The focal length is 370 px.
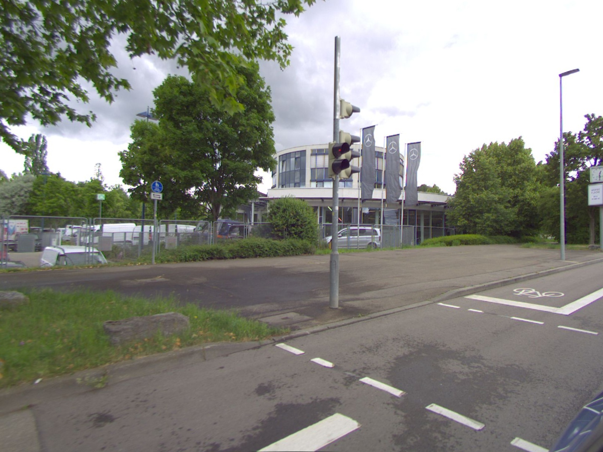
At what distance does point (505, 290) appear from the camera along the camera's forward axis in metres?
8.76

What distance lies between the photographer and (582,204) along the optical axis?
115ft

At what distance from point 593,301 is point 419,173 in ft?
65.4

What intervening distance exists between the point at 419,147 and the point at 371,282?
65.9 feet

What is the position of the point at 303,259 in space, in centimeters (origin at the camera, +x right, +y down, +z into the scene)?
(7, 134, 1555)

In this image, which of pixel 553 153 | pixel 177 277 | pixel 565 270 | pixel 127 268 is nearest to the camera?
pixel 177 277

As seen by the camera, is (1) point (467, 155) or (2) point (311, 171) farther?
(2) point (311, 171)

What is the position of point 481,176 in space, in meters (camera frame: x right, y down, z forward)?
(17.25, -4.58, 36.15)

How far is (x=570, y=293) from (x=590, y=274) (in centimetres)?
472

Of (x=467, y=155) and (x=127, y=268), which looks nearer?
(x=127, y=268)

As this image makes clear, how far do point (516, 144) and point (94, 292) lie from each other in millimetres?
45151

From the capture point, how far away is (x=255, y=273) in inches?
436

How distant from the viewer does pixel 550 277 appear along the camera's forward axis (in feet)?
36.9

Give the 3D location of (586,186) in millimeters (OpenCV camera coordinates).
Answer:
(22086, -2932, 29355)

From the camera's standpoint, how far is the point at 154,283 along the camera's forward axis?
8.86m

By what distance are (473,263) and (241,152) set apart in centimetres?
1116

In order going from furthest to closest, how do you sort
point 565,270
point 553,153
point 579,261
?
point 553,153
point 579,261
point 565,270

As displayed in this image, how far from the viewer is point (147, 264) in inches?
512

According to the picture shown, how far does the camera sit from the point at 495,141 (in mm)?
42723

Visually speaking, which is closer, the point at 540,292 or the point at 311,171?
the point at 540,292

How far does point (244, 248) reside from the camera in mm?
16392

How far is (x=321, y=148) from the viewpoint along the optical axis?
5020cm

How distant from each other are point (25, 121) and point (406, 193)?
24.0 meters
